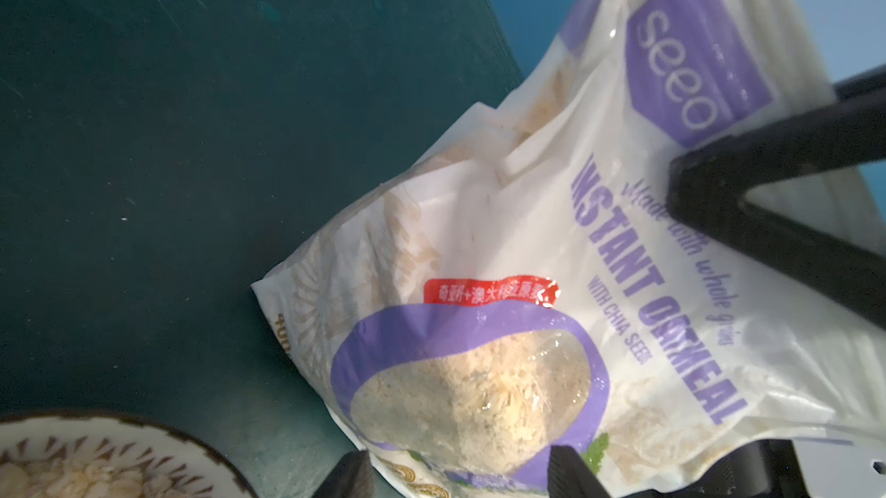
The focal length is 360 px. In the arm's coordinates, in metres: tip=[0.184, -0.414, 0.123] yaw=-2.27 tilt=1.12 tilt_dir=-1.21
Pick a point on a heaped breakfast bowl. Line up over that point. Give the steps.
Heaped breakfast bowl: pixel (72, 477)
Spot straight below the gripper: (291, 443)
Error right in the image ≈ -0.072 m
Error up in the image ≈ -0.004 m
Image right, in the arm's axes = (cos(yaw), sin(yaw)) = (cos(-2.27), sin(-2.27)) = (-0.644, -0.765)
Image up, in the arm's axes = (-sin(yaw), cos(yaw)) = (0.765, -0.644)
Move = error right × image right + error up × image up = -0.072 × (-0.644, -0.765) + (-0.004) × (0.765, -0.644) = (0.043, 0.058) m
Goal = tip + move = (0.184, -0.414) + (0.043, 0.058) = (0.227, -0.356) m
Distance to move = √(0.043² + 0.058²) = 0.072 m
Lined up before moving (within 0.02 m)? 0.072 ≥ 0.02, so no
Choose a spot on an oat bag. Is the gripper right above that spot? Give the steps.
Oat bag: pixel (502, 312)
Spot straight below the gripper: (291, 443)
Error right in the image ≈ 0.001 m
Error up in the image ≈ 0.033 m
Image right, in the arm's axes = (cos(yaw), sin(yaw)) = (cos(-2.27), sin(-2.27)) = (-0.644, -0.765)
Image up, in the arm's axes = (-sin(yaw), cos(yaw)) = (0.765, -0.644)
Move = error right × image right + error up × image up = 0.001 × (-0.644, -0.765) + 0.033 × (0.765, -0.644) = (0.025, -0.022) m
Goal = tip + move = (0.184, -0.414) + (0.025, -0.022) = (0.209, -0.436) m
Distance to move = √(0.025² + (-0.022)²) = 0.033 m
Lined up (within 0.02 m)? 0.033 ≥ 0.02, so no
